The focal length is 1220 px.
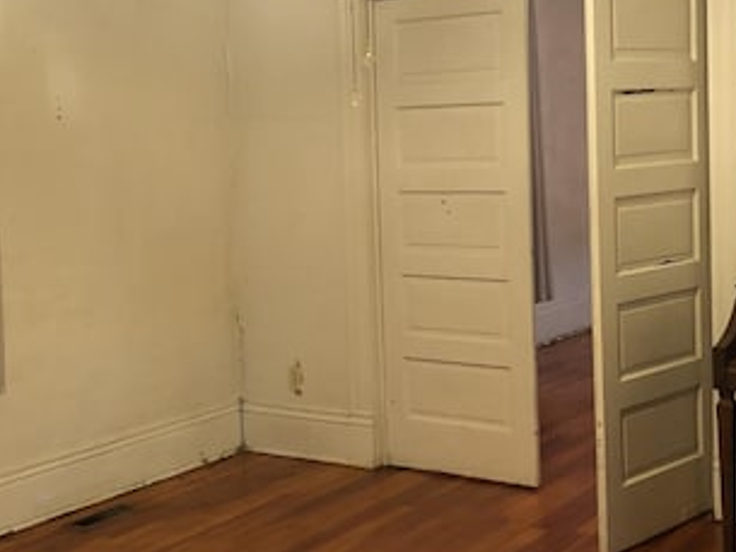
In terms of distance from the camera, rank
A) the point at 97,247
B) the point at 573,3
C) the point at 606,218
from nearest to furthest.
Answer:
the point at 606,218 → the point at 97,247 → the point at 573,3

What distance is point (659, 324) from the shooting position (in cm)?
416

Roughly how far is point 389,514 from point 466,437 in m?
0.58

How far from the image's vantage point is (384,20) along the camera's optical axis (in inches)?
195

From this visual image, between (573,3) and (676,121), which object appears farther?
(573,3)

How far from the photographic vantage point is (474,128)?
4.78m

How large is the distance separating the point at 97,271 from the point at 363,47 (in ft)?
4.61

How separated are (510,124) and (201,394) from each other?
5.75ft

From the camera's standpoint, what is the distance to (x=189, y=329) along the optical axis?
5.17m

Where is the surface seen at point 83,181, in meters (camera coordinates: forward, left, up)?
(4.64, 1.09, 0.36)

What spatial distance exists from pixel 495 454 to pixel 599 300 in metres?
1.18

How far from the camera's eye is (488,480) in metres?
4.88

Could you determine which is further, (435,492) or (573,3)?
(573,3)

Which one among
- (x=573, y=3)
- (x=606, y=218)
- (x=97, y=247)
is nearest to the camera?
(x=606, y=218)

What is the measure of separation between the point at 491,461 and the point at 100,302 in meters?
1.65

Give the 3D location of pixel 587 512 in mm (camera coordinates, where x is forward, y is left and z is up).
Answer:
(4479, -783, -843)

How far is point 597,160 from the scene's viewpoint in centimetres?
386

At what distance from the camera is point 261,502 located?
15.4 feet

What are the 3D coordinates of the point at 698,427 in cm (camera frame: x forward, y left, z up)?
(436, -115, -53)

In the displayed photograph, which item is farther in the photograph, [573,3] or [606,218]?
[573,3]

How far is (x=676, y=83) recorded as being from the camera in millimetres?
4117

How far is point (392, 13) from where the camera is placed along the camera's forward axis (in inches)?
194

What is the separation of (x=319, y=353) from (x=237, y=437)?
1.91ft
